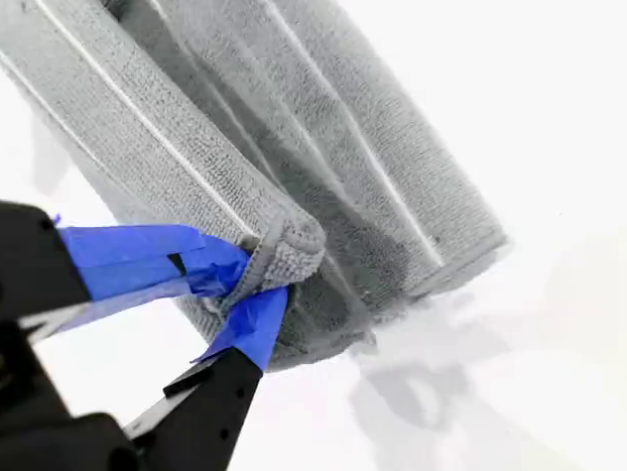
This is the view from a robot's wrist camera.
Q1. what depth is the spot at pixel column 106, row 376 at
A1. 291 mm

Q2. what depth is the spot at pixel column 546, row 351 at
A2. 175 mm

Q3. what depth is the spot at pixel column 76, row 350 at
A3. 301 mm

